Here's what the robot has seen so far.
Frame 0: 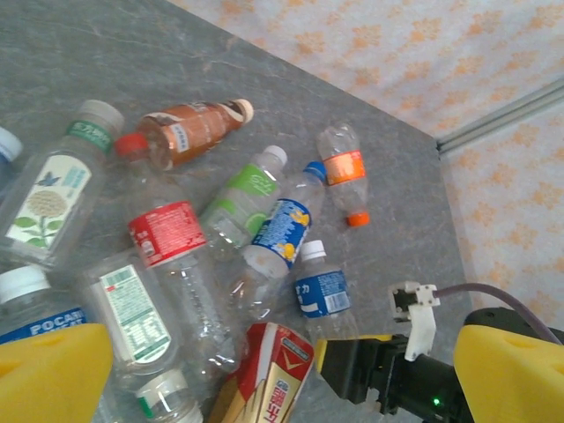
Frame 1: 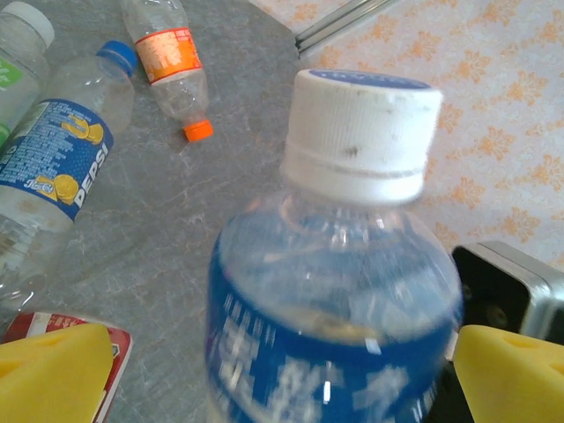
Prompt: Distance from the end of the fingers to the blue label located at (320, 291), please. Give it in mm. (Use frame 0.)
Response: 310

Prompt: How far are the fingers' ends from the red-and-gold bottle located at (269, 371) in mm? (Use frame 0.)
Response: 253

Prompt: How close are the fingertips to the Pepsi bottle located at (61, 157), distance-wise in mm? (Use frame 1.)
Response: 208

